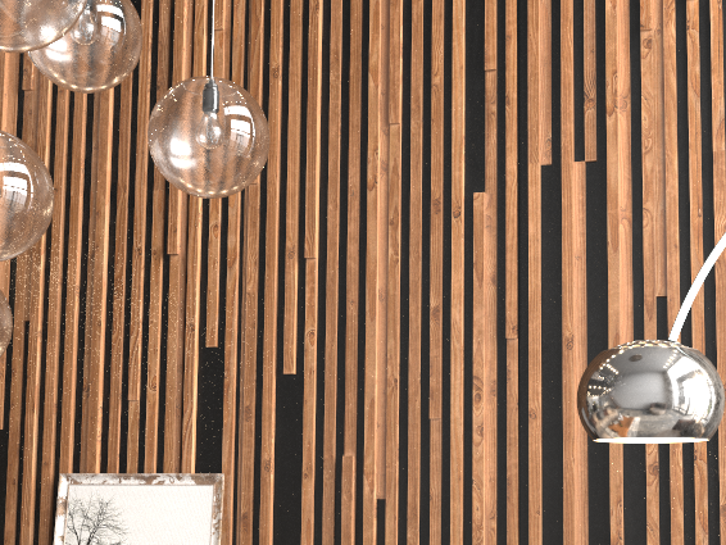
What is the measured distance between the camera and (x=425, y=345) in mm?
4273

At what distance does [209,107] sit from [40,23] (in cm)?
54

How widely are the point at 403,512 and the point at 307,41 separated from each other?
1.93 meters

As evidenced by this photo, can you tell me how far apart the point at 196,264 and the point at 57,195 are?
0.74 m

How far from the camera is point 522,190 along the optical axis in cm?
427

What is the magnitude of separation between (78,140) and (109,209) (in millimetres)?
331

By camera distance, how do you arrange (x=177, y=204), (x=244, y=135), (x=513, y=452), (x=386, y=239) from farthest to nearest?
(x=177, y=204)
(x=386, y=239)
(x=513, y=452)
(x=244, y=135)

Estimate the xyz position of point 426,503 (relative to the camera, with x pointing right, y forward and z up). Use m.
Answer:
(0.24, 4.15, -0.87)

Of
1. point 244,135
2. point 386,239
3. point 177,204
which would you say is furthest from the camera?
point 177,204

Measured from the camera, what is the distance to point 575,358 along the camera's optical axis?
13.3 ft

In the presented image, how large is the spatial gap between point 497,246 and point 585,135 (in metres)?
0.53

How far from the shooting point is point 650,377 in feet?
7.44

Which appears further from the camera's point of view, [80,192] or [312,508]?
[80,192]

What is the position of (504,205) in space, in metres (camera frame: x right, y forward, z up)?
(0.54, 4.28, 0.25)

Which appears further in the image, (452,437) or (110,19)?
(452,437)

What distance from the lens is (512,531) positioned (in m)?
4.01

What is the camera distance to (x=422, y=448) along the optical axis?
4196 mm

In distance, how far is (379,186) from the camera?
444cm

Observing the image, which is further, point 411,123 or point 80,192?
point 80,192

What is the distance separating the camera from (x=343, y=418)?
4.32m

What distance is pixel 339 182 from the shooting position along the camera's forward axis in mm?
4513

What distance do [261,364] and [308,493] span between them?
55cm

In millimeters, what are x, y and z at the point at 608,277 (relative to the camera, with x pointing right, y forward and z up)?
(895, 4054, -18)
